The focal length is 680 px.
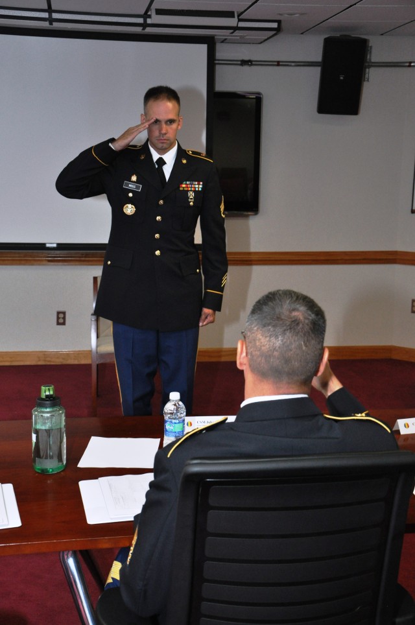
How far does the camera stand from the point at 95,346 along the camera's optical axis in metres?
4.04

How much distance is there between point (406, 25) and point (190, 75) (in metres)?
1.58

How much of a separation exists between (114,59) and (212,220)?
7.36 feet

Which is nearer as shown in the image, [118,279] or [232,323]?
[118,279]

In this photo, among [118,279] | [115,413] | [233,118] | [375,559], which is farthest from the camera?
[233,118]

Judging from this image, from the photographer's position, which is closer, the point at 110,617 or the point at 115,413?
the point at 110,617

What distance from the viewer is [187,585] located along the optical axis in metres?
1.12

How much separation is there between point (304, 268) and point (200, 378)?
4.14 ft

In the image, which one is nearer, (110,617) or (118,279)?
(110,617)

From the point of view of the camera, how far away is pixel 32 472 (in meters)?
1.72

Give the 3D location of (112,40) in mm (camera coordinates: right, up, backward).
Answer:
(-647, 1853, -4629)

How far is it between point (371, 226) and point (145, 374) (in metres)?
3.21

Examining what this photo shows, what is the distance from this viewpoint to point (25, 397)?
14.7 feet

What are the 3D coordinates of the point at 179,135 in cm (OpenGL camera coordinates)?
(-19, 124, -478)

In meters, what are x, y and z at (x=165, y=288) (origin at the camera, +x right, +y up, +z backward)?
(-0.18, 0.10, -2.88)

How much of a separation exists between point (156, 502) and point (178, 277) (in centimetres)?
180

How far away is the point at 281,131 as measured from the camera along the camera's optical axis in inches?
206

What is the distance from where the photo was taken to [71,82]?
4.65 m

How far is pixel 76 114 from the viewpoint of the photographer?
4711 millimetres

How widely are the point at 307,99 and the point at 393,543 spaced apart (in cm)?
455

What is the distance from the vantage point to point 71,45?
4.60m

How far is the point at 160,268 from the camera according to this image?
2869mm

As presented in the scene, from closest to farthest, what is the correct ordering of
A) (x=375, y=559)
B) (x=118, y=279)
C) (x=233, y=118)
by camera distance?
(x=375, y=559), (x=118, y=279), (x=233, y=118)
